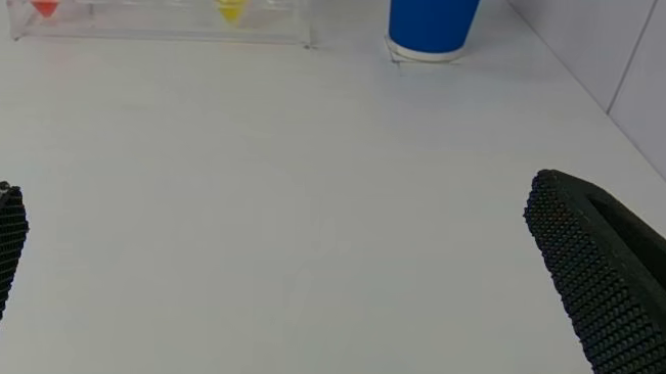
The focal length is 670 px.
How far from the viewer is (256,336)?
0.922ft

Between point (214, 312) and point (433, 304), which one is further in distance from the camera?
point (433, 304)

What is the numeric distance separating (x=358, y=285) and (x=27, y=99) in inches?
10.33

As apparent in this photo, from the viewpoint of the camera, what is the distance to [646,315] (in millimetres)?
95

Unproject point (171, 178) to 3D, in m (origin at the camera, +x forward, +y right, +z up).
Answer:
(0.368, -0.092, 0.005)

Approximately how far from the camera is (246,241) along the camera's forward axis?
13.07 inches

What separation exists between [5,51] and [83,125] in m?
0.132

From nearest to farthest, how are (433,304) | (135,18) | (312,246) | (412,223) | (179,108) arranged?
(433,304) < (312,246) < (412,223) < (179,108) < (135,18)

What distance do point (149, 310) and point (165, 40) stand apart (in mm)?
295

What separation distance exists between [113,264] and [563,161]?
0.908 ft

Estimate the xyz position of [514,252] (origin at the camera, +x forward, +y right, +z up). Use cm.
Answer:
(35.2, 8.9, -3.4)

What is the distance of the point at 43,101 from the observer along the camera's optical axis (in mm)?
423

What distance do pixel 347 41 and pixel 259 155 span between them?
188 millimetres

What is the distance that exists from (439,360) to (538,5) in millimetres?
405

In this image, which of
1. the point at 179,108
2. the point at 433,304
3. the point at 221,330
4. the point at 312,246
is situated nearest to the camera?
the point at 221,330

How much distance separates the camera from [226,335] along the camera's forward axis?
0.279 meters

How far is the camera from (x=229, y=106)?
444 mm

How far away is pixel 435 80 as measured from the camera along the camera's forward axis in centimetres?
50.8

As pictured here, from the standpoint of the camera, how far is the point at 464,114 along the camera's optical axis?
0.467 meters

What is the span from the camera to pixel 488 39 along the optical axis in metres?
0.580

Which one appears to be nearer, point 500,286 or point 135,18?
point 500,286

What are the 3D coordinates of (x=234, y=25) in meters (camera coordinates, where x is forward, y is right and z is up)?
(0.534, -0.080, 0.129)

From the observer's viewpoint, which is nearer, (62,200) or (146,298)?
(146,298)
